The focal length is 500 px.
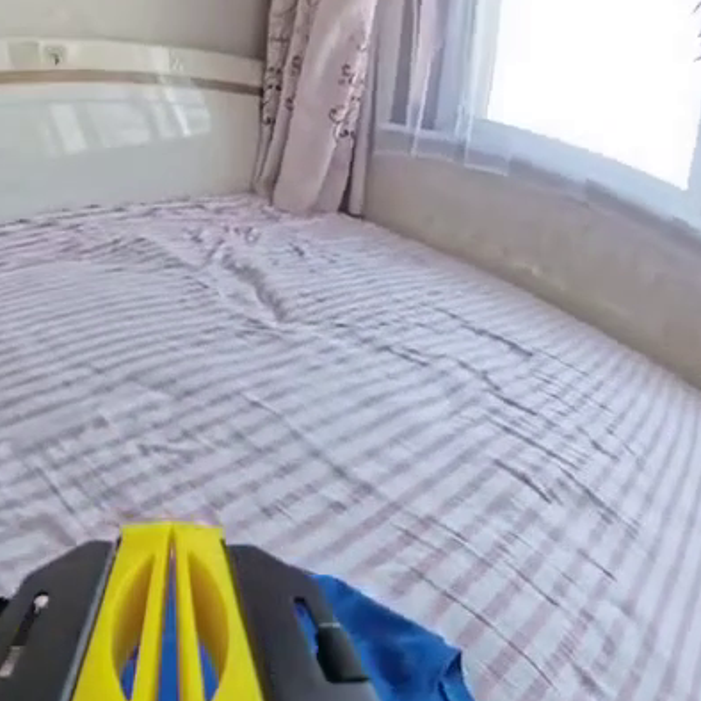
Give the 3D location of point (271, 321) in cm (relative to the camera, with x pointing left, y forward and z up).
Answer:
(19.3, 128.1, 7.5)

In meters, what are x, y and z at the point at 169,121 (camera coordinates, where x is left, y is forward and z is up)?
(0.762, 2.303, 1.151)

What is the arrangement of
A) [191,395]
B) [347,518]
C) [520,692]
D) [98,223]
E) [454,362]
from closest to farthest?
[520,692]
[347,518]
[191,395]
[454,362]
[98,223]

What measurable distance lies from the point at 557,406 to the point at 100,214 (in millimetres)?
1835

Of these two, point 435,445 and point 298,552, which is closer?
point 298,552

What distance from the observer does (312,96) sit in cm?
248.5

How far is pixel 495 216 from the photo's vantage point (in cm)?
246.0

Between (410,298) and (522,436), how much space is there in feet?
2.52

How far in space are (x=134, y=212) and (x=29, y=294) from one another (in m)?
1.01

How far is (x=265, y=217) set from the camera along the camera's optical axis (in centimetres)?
238.9

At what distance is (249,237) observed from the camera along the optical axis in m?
2.02

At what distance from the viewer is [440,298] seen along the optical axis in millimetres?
1793

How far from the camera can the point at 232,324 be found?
1207 mm

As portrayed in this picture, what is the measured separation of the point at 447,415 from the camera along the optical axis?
3.344 feet

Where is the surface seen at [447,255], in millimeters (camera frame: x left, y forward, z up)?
(-476, 2540, 466)

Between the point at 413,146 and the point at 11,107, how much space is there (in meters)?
1.82

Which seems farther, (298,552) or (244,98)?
(244,98)

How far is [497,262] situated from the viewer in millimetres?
2511

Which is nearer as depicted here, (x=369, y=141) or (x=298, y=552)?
(x=298, y=552)

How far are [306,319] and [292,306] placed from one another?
0.274ft

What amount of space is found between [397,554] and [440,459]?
0.26 m

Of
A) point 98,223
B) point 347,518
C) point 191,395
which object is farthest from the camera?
point 98,223

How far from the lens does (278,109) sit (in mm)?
2586
